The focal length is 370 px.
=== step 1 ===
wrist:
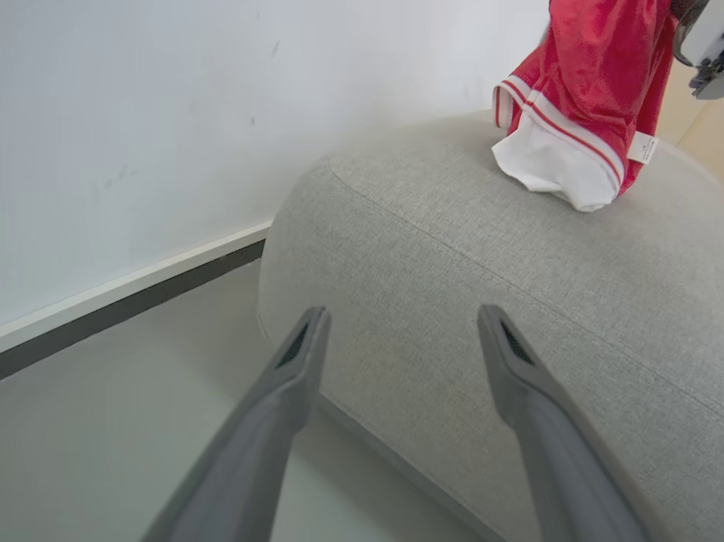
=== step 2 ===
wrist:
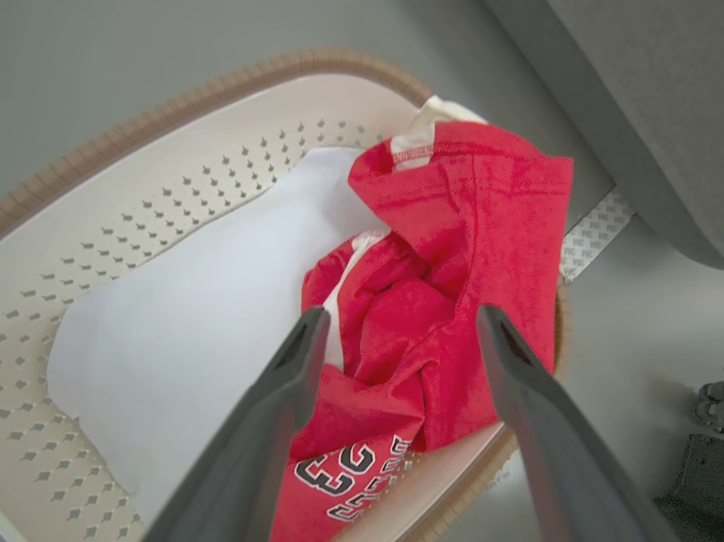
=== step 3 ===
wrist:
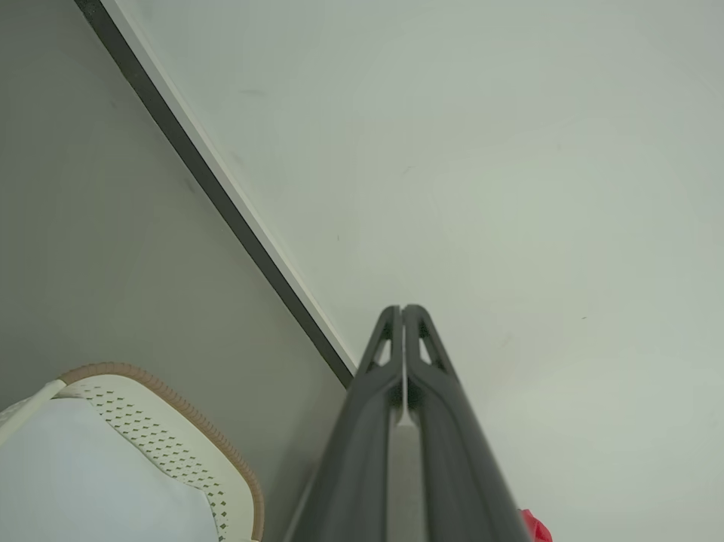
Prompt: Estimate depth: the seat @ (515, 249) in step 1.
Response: 28.2 cm

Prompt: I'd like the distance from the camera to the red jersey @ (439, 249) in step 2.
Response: 19.7 cm

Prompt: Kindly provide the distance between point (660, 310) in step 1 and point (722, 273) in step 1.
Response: 11.3 cm

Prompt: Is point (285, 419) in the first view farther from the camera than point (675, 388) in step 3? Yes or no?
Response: no

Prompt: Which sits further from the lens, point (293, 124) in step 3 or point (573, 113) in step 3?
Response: point (293, 124) in step 3

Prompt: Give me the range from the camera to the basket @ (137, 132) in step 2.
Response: 17.8 cm

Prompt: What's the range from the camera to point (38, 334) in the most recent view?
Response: 43.9 cm

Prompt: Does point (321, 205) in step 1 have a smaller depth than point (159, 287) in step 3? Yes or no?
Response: yes

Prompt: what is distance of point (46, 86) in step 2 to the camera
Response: 32.0 cm

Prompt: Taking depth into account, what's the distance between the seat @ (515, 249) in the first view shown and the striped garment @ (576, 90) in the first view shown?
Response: 13.6 cm

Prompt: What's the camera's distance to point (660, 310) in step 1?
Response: 25.3 cm

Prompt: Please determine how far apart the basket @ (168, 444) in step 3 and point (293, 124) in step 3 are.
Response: 50.3 cm

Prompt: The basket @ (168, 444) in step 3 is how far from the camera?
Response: 43.8 cm

